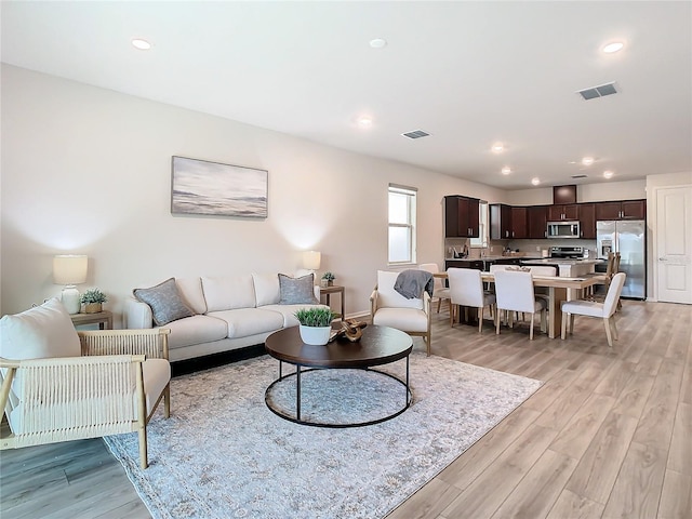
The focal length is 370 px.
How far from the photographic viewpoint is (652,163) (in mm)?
6895

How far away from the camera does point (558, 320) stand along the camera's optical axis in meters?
5.08

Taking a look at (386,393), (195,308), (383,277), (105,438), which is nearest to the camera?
(105,438)

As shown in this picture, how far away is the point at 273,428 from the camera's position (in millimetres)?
2506

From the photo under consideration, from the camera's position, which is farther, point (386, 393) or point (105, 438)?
point (386, 393)

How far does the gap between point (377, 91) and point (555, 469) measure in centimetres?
338

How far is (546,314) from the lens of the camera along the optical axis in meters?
5.27

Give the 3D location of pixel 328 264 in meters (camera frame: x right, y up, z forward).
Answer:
(-0.28, -0.08, 5.78)

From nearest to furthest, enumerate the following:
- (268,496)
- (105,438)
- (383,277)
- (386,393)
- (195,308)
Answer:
1. (268,496)
2. (105,438)
3. (386,393)
4. (195,308)
5. (383,277)

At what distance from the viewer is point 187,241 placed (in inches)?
169

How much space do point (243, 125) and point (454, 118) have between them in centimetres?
261

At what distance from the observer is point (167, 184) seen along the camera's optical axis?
13.6 feet

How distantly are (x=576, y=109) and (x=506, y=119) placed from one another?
0.72 m

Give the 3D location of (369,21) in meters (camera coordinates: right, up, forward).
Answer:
(0.16, 1.63, 2.56)

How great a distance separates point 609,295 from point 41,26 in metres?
6.05

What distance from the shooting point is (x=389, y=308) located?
4508mm

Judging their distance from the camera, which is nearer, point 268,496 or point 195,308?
point 268,496

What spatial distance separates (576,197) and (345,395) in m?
8.91

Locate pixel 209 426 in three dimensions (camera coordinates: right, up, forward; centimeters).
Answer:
(-93, -113, 254)

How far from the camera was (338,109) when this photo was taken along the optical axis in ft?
13.8

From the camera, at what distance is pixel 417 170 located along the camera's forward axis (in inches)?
289

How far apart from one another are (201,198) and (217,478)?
10.5 ft

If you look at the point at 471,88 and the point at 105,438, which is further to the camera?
the point at 471,88
